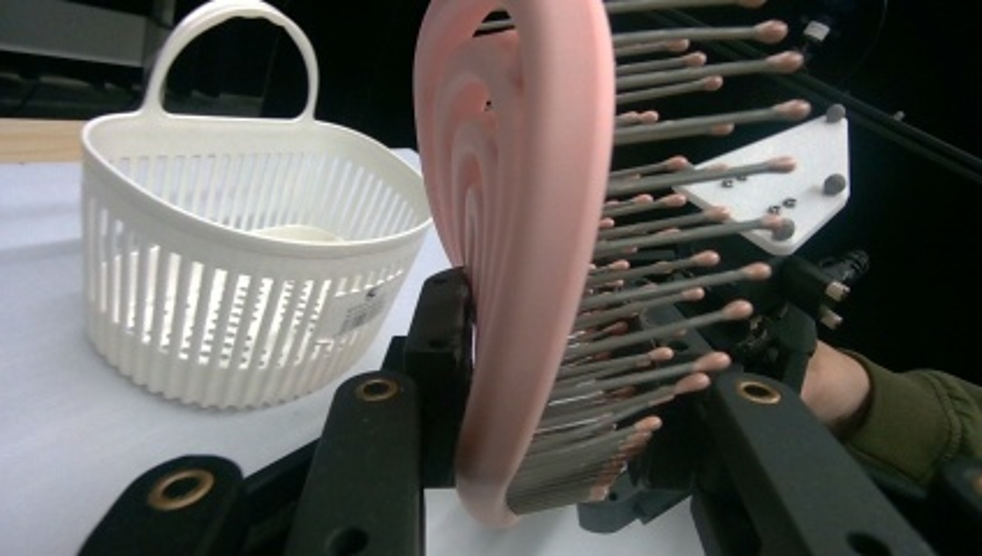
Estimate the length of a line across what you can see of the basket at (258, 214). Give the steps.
Actual span: about 16.7 cm
Opposite edges: (109, 362), (330, 125)
Apparent span = sqrt((330 - 109)^2 + (362 - 125)^2) = 324 px
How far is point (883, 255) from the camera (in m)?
1.017
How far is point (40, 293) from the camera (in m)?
0.240
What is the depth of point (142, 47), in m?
1.493
